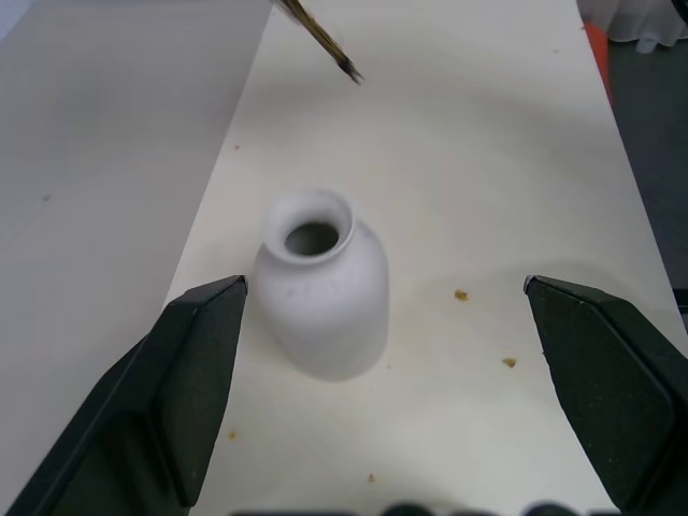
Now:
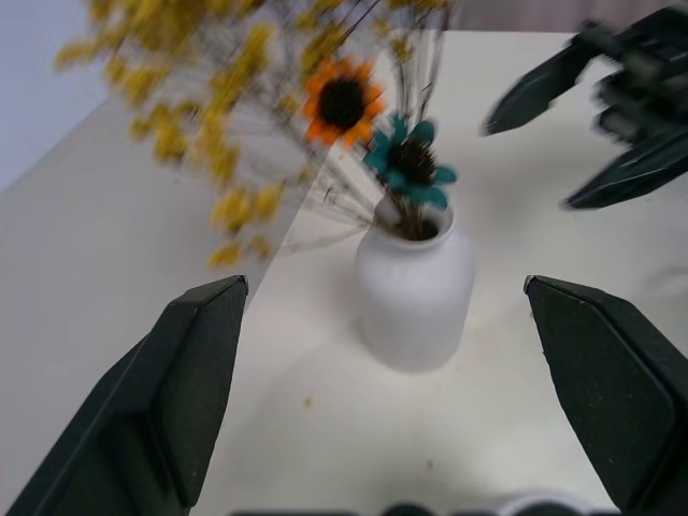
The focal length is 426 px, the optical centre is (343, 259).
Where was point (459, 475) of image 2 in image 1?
[403, 482]
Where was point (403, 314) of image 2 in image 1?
[316, 331]
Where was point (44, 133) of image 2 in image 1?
out of view
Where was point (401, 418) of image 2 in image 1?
[336, 432]
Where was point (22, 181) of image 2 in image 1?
out of view
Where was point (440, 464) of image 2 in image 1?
[382, 475]
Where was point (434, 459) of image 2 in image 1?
[376, 470]
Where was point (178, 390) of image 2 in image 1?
on the gripper
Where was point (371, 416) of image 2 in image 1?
[305, 436]
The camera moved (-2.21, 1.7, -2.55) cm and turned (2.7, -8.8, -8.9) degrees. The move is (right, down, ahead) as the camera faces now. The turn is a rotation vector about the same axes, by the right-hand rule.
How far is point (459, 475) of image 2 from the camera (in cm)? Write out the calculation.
In image 1: (403, 482)
Lens distortion: small
With the camera's turn undone = (403, 482) rotated by (-2.7, 8.8, 8.9) degrees = (435, 527)
Parallax in y = 527 - 475 = 52 px
Pixels from centre = 527 - 259 = 268 px
Depth = (focal length * move down - pixels from centre * move ahead) / parallax = (426 * 1.7 - 268 * (-2.55)) / 52 = (724.2 - (-683.4)) / 52 = 1407.6 / 52 = 27.1 cm
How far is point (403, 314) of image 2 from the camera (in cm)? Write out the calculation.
In image 1: (316, 331)
Lens distortion: small
With the camera's turn undone = (316, 331) rotated by (-2.7, 8.8, 8.9) degrees = (369, 352)
Parallax in y = 352 - 314 = 38 px
Pixels from centre = 352 - 259 = 93 px
Depth = (focal length * move down - pixels from centre * move ahead) / parallax = (426 * 1.7 - 93 * (-2.55)) / 38 = (724.2 - (-237.15)) / 38 = 961.35 / 38 = 25.3 cm
